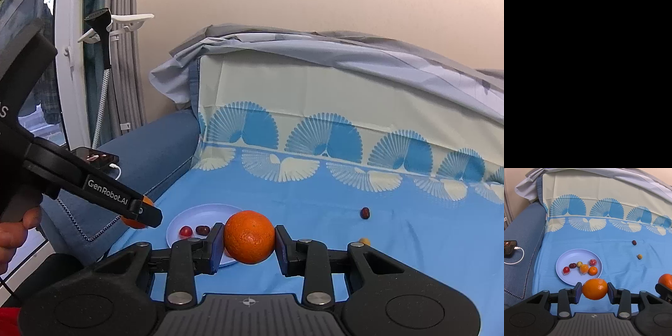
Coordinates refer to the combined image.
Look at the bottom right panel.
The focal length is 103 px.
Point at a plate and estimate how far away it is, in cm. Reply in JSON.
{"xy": [565, 278], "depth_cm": 39.8}
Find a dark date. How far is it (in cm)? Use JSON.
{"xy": [634, 242], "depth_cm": 59.1}
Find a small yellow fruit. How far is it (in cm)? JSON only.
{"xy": [639, 256], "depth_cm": 51.5}
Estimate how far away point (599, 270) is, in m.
0.430
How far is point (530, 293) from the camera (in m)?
0.310
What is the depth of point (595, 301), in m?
0.354
